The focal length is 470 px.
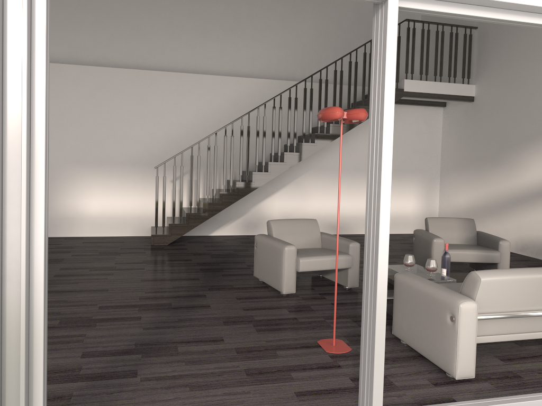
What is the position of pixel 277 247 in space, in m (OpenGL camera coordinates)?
(0.07, -0.66, -4.97)

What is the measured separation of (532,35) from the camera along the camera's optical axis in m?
7.62

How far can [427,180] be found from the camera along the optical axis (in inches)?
391

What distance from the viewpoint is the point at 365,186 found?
9.58 metres

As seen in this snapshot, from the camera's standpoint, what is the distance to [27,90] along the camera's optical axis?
1.82 metres

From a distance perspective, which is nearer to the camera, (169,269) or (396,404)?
(396,404)

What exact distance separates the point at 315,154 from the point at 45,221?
761 centimetres

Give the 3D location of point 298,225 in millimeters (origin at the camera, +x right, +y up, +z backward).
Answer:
(333, -487, -5625)

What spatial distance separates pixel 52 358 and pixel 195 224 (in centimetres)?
461

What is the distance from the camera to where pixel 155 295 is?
4.77m

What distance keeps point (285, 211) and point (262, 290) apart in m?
4.17

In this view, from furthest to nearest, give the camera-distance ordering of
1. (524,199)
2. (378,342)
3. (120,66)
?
(120,66)
(524,199)
(378,342)

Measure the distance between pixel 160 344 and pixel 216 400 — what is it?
957mm

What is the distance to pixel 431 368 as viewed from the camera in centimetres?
321

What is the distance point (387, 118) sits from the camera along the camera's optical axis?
225 cm

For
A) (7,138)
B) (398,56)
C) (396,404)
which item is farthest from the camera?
(398,56)

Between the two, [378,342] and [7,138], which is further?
[378,342]

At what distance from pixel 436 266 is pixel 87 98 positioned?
6489 millimetres

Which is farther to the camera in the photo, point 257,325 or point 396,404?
point 257,325

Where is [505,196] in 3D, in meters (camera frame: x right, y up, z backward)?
(4.07, -0.21, -8.12)

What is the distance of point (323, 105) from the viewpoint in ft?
30.4

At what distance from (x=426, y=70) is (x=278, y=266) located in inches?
219

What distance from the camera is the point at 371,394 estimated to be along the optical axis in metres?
2.32
